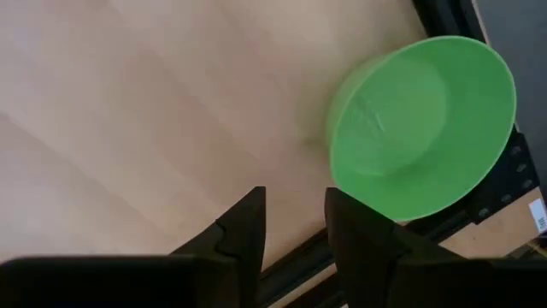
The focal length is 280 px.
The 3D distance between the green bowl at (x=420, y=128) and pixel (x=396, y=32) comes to 7 cm.
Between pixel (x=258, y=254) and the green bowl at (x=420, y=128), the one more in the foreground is pixel (x=258, y=254).
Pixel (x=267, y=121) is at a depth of 19 cm.
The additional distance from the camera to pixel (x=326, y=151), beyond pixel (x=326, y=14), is 4 cm.
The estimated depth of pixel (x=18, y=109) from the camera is 16 cm.
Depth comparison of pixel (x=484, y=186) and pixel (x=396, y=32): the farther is pixel (x=484, y=186).
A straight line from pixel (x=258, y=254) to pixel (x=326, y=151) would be 13 cm long.
